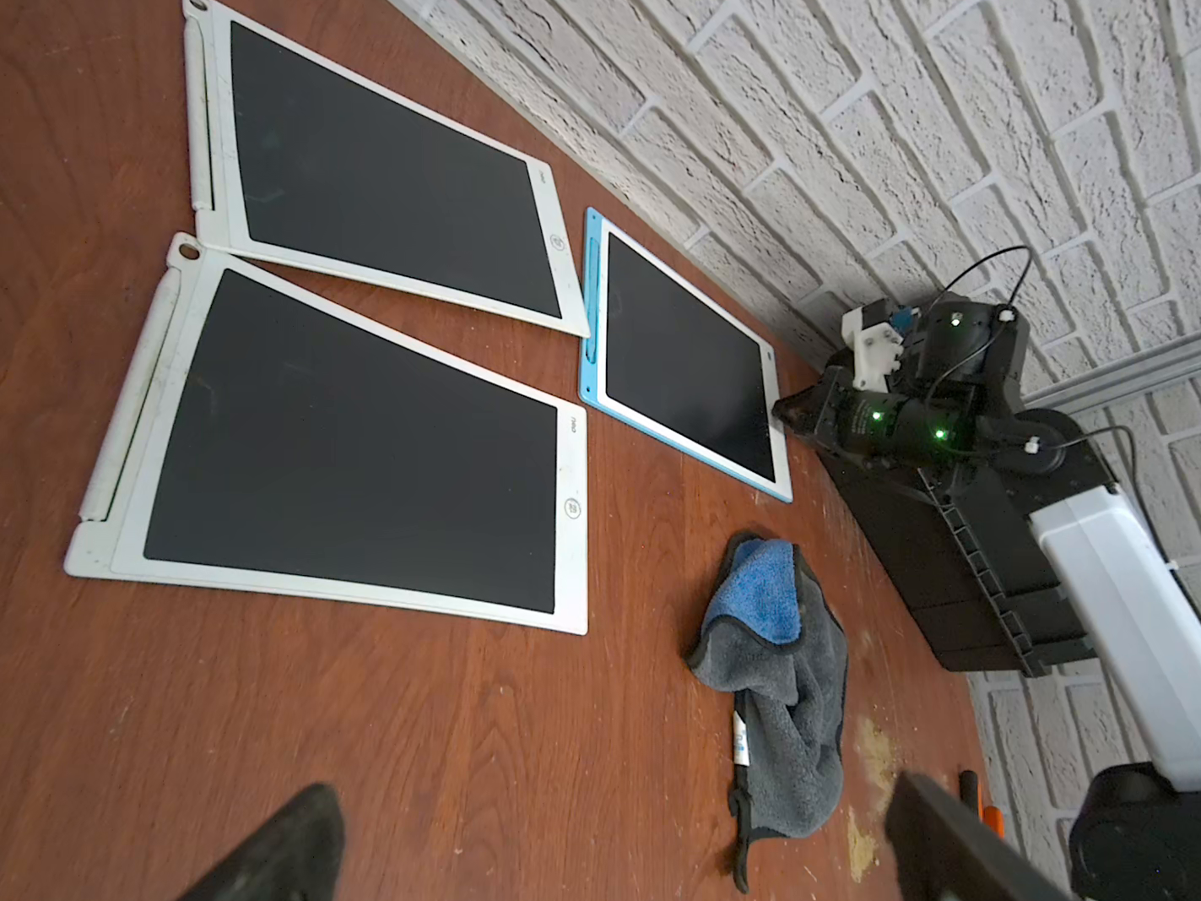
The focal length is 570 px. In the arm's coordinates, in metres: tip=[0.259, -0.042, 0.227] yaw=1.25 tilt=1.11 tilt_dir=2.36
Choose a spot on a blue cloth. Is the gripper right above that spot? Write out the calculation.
Blue cloth: at (755, 595)
Going straight down, the gripper lands at: (281, 788)
Error right in the picture ~ 0.299 m
Error up in the picture ~ 0.124 m
Picture right, in the arm's axes = (cos(yaw), sin(yaw)) = (cos(1.25), sin(1.25)) = (0.315, 0.949)
Picture up, in the arm's axes = (-sin(yaw), cos(yaw)) = (-0.949, 0.315)
Move = error right * picture right + error up * picture up = 0.299 * (0.315, 0.949) + 0.124 * (-0.949, 0.315) = (-0.023, 0.323) m
Target = tip + move = (0.259, -0.042) + (-0.023, 0.323) = (0.236, 0.281) m
Distance to move = sqrt((-0.023)**2 + 0.323**2) = 0.324 m
Lined up (within 0.02 m)? 0.324 >= 0.02, so no
